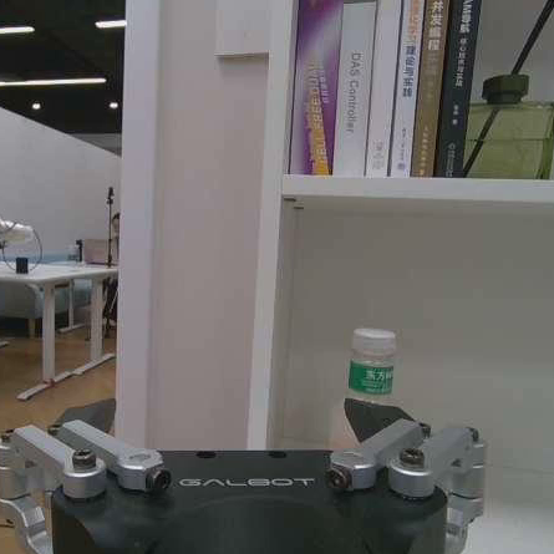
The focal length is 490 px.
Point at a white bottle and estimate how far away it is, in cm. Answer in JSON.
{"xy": [371, 369], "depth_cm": 45.7}
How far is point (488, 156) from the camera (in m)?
0.503
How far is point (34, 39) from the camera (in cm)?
625.7
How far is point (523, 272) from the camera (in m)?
0.615
